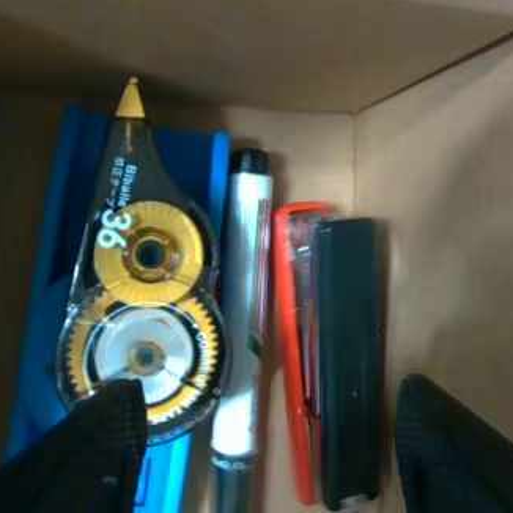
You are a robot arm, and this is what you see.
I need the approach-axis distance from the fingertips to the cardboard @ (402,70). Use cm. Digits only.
7.6
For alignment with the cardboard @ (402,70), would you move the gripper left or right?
right
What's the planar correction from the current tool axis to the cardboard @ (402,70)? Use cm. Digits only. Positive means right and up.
3.8, 5.2
